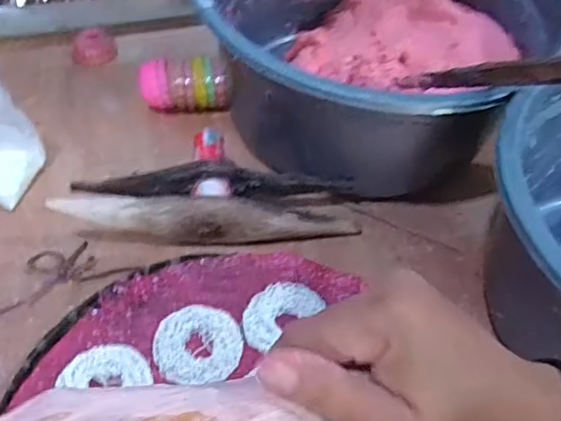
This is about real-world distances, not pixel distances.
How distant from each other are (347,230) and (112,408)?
453 mm

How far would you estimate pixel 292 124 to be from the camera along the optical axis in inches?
25.61

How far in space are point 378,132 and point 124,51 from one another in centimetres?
40.3

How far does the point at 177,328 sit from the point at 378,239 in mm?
250

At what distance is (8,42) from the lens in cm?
91.0

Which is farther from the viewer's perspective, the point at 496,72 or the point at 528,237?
the point at 496,72

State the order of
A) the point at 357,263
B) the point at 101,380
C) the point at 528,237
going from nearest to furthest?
the point at 528,237 → the point at 101,380 → the point at 357,263

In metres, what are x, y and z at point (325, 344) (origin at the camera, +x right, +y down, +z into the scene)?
(0.017, 0.052, 0.213)

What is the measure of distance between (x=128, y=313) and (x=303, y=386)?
1.192ft

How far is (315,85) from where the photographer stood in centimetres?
54.4

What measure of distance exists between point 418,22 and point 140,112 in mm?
379

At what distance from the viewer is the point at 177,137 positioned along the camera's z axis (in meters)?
0.718

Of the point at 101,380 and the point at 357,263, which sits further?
the point at 357,263

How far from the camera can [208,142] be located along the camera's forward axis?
63.0 cm

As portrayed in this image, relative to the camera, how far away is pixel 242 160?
716 mm

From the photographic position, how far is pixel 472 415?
0.207m

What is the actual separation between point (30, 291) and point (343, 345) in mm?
432

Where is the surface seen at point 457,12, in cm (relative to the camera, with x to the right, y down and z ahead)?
(22.6, -24.9, 76.9)

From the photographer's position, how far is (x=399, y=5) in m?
0.789

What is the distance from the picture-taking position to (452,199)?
27.10 inches

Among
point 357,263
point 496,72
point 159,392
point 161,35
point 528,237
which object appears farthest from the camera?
point 161,35

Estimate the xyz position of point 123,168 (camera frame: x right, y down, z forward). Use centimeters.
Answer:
(-18.8, -4.8, 67.9)

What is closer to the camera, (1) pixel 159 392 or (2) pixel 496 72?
(1) pixel 159 392
